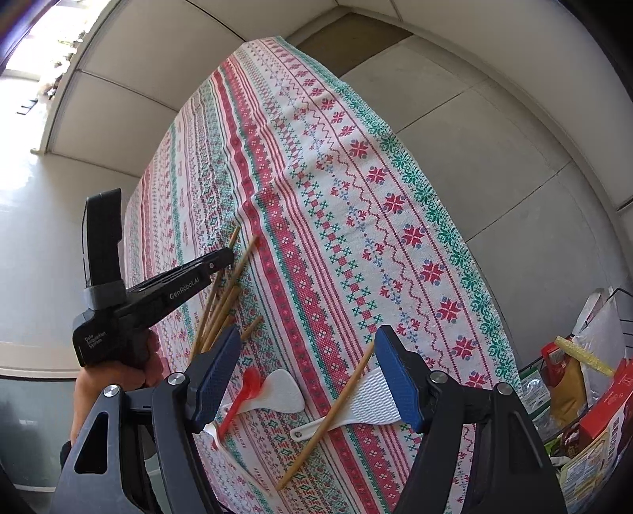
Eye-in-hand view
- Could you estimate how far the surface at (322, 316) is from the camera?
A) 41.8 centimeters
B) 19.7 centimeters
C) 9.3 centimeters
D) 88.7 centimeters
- B
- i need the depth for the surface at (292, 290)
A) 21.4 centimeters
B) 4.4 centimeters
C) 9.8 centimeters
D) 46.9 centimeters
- A
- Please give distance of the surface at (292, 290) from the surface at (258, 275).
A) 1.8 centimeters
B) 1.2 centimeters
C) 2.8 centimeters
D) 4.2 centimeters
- D
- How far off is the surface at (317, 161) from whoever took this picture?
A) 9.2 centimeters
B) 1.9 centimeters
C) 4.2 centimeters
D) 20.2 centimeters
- D
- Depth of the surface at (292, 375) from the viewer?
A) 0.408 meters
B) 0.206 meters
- B
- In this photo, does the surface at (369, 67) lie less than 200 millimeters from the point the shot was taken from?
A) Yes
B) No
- B
